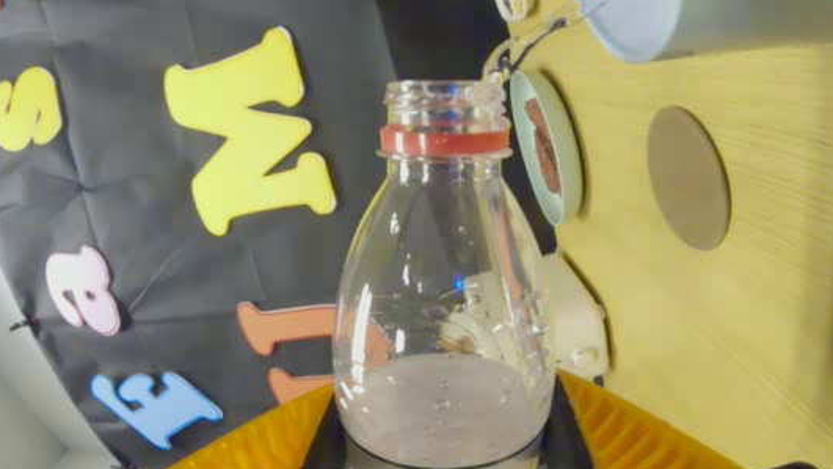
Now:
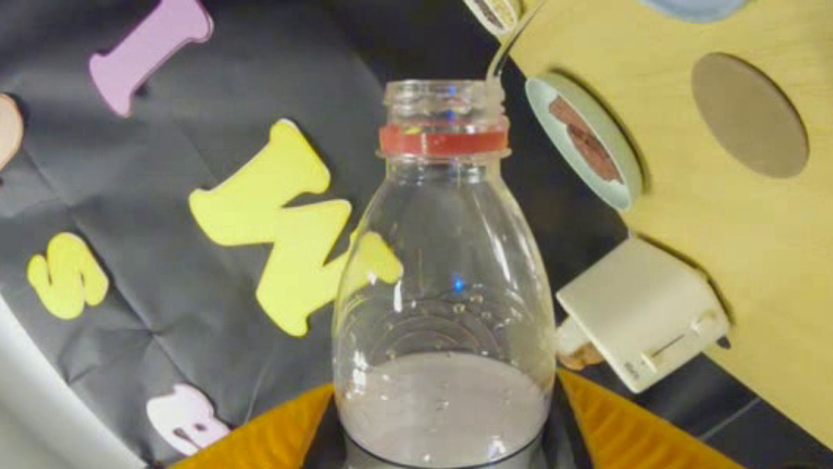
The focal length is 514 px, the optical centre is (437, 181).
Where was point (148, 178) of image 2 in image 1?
[137, 40]
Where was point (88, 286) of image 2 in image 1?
[41, 124]
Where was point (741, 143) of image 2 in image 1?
[671, 201]
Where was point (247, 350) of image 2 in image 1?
[161, 232]
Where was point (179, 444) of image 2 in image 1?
[64, 307]
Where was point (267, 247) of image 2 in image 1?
[220, 140]
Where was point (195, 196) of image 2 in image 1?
[172, 71]
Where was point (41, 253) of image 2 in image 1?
[11, 81]
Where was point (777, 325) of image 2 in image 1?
[648, 386]
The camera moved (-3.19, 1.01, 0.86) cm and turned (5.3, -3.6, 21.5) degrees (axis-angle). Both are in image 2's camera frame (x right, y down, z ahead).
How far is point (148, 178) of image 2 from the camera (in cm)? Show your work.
Same point in image 1: (137, 40)
Lens distortion: too large to triangulate
Depth ~ 91.9 cm
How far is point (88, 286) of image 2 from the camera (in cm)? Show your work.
Same point in image 1: (41, 124)
Lens distortion: too large to triangulate
Depth ~ 99.0 cm
